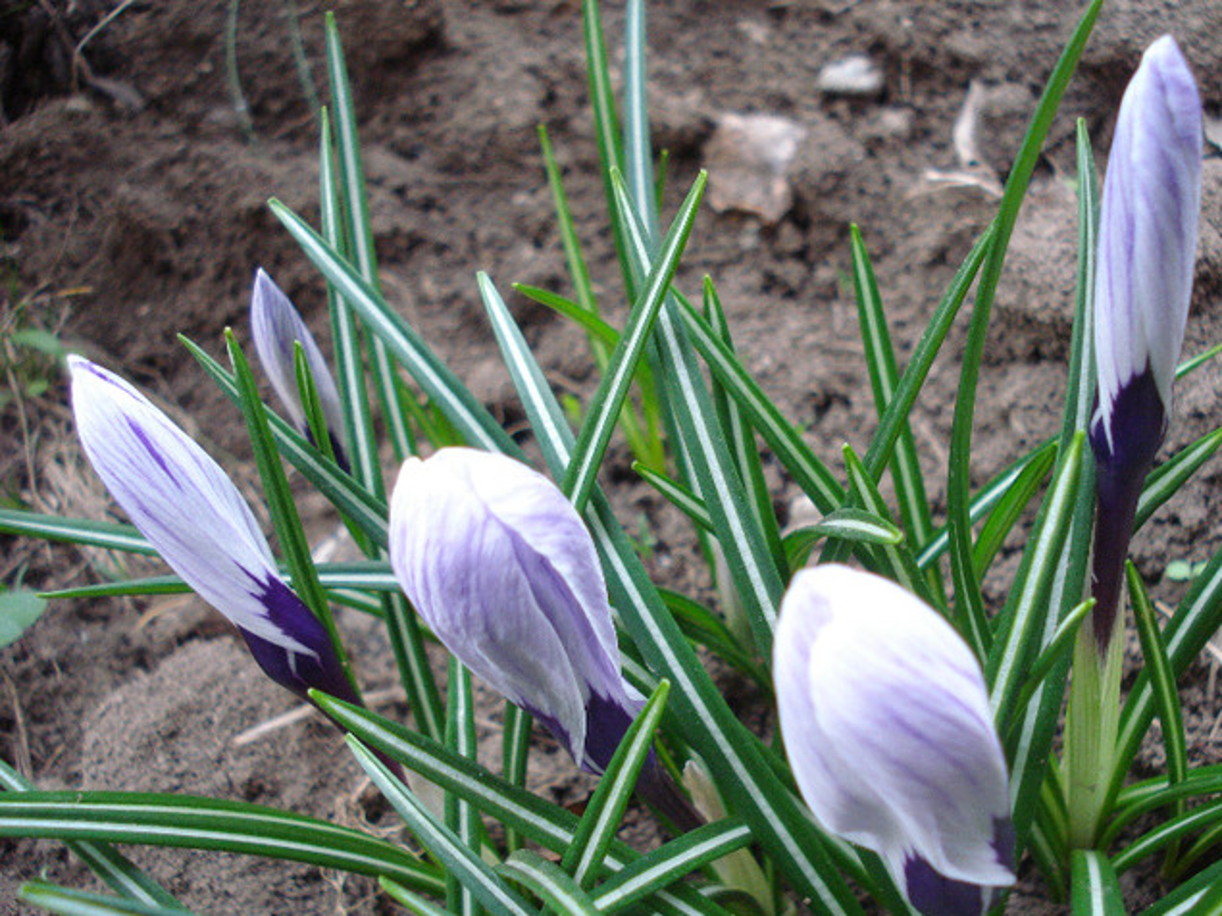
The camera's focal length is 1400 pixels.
<question>What length does the dark purple base of flower near [1120, 487] have?
(A) 2 cm (B) 4 cm (C) 7 cm (D) 11 cm</question>
<answer>B</answer>
<question>How far from the camera would you say the flower stem near [1092, 730] is?
(A) 37 cm (B) 22 cm</question>
<answer>B</answer>
<question>From the camera, how far is the narrow grass-like leaf near [1072, 564]?
(A) 51 cm (B) 21 cm (C) 79 cm (D) 33 cm</question>
<answer>B</answer>
